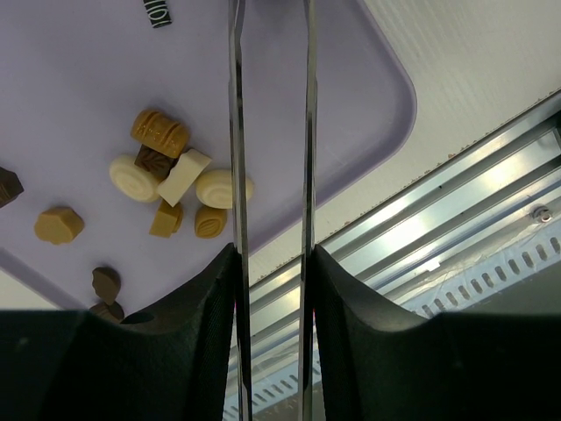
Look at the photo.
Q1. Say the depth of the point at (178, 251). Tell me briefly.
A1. The depth is 26.3 centimeters.

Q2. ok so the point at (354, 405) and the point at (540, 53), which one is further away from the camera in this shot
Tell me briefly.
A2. The farther one is the point at (540, 53).

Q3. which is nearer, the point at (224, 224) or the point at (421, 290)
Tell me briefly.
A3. the point at (224, 224)

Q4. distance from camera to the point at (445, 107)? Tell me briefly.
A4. Somewhere near 21.6 centimeters.

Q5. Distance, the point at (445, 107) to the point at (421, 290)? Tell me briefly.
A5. Estimated: 14.8 centimeters.

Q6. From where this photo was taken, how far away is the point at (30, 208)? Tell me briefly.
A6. It's roughly 24.4 centimeters from the lens.

